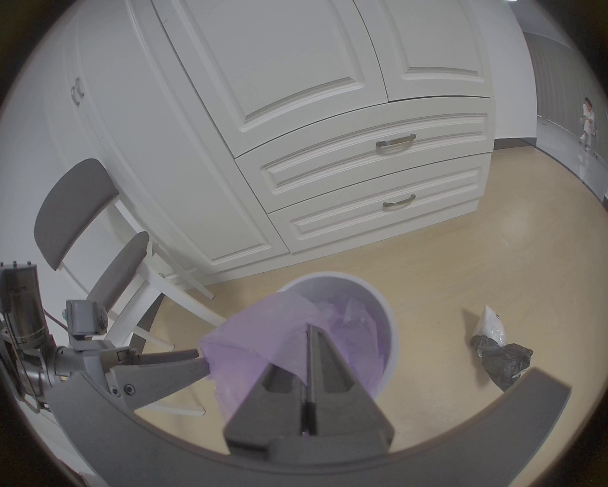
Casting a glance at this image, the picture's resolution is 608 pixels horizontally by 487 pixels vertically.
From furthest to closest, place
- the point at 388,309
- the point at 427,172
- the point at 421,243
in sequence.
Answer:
the point at 421,243, the point at 427,172, the point at 388,309

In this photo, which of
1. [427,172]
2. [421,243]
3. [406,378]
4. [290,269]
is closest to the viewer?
[406,378]

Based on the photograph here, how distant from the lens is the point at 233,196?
0.443 m

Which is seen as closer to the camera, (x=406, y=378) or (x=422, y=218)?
(x=406, y=378)

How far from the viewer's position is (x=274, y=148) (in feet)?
1.174

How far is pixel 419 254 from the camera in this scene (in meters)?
0.488

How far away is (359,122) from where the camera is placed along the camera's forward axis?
31.5 centimetres

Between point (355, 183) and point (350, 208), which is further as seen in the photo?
point (350, 208)

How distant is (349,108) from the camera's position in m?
0.297

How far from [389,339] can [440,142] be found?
19.78 inches

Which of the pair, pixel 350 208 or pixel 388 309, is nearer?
pixel 388 309

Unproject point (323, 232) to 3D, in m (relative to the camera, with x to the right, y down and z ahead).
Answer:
(0.066, -0.039, 0.544)

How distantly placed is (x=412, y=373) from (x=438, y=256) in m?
0.368

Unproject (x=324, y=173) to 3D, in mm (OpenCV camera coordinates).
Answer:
(53, -183, 407)

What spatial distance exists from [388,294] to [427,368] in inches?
9.00

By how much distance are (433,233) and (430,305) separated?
0.290 m

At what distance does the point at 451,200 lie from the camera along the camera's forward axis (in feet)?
1.474

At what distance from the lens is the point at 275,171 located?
0.399m

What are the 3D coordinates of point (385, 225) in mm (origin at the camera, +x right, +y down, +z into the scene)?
(282, -63, 528)

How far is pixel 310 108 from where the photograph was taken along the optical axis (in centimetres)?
29.8

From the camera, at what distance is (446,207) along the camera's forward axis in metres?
0.478

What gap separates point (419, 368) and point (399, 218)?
17.50 inches

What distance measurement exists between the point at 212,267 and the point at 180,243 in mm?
174
